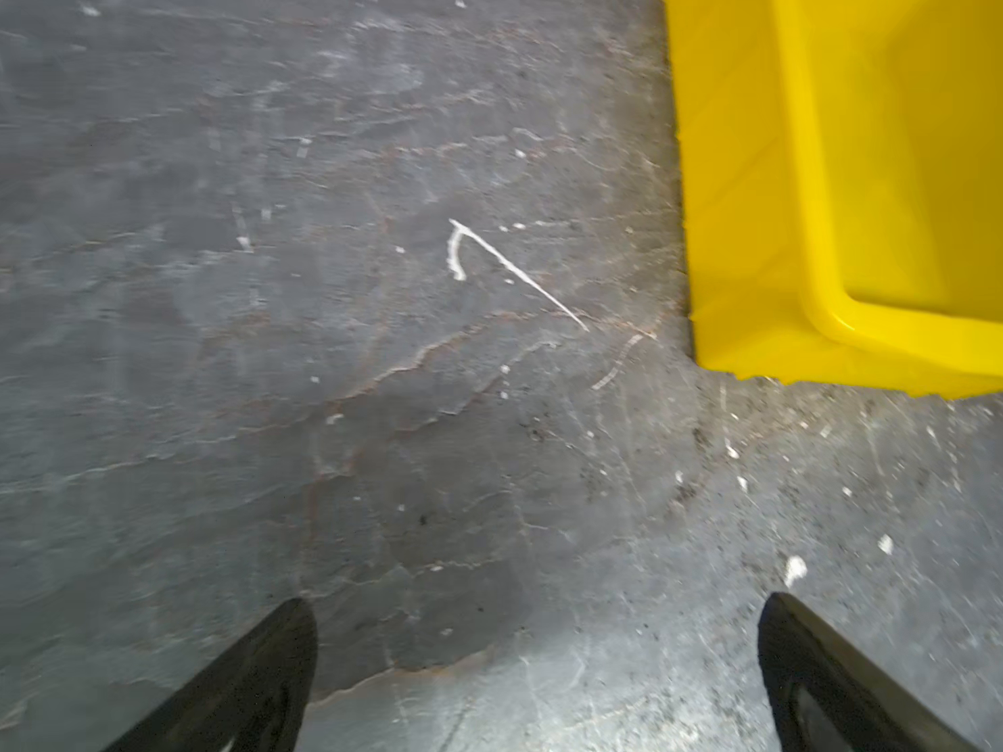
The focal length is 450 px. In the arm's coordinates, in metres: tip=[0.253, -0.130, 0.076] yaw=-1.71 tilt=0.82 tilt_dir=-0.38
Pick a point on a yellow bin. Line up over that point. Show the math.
Yellow bin: at (916, 239)
Spot straight below the gripper: (485, 601)
Gap right in the picture ~ 0.237 m
Gap up in the picture ~ 0.169 m
Picture right, in the arm's axes = (cos(yaw), sin(yaw)) = (cos(-1.71), sin(-1.71)) = (-0.139, -0.990)
Picture up, in the arm's axes = (-sin(yaw), cos(yaw)) = (0.990, -0.139)
Move = gap right * picture right + gap up * picture up = 0.237 * (-0.139, -0.990) + 0.169 * (0.990, -0.139) = (0.134, -0.258) m
Goal = tip + move = (0.253, -0.130) + (0.134, -0.258) = (0.387, -0.388) m
Distance to move = sqrt(0.134**2 + (-0.258)**2) = 0.291 m
Lined up already (within 0.02 m)? 0.291 >= 0.02, so no
